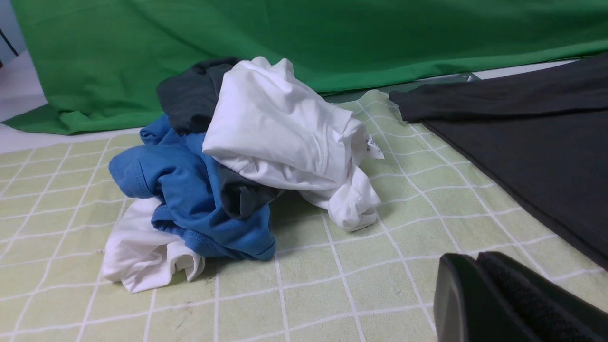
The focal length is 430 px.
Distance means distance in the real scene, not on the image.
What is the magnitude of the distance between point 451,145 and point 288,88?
0.202 meters

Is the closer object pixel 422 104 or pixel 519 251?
pixel 519 251

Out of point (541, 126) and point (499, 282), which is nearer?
point (499, 282)

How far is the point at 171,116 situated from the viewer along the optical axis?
40.6cm

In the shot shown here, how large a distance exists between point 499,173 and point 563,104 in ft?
0.599

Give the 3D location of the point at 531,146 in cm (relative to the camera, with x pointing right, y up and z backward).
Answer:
(23.9, 3.2, -45.6)

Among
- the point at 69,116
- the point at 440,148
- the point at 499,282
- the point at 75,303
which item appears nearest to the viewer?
the point at 499,282

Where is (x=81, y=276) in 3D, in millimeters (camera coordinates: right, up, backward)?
(-185, -83, -358)

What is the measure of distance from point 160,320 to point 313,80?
422 mm

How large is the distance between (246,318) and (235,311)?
0.012 metres

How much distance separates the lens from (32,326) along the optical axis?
0.317 m

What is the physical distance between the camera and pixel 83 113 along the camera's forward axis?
61.3 cm

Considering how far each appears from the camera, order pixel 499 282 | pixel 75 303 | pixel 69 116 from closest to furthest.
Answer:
pixel 499 282 → pixel 75 303 → pixel 69 116

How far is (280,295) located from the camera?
1.069 ft

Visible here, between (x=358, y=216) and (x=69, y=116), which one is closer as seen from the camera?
(x=358, y=216)

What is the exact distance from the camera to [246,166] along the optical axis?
34.4cm

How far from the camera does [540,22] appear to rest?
64.0 cm

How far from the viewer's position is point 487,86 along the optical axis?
58.6 centimetres

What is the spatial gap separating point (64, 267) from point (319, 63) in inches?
16.77

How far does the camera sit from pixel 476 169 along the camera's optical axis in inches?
16.98

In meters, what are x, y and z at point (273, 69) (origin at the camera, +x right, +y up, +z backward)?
(-0.032, 0.106, -0.423)

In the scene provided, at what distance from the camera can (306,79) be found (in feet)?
2.080

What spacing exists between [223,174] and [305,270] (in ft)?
0.331
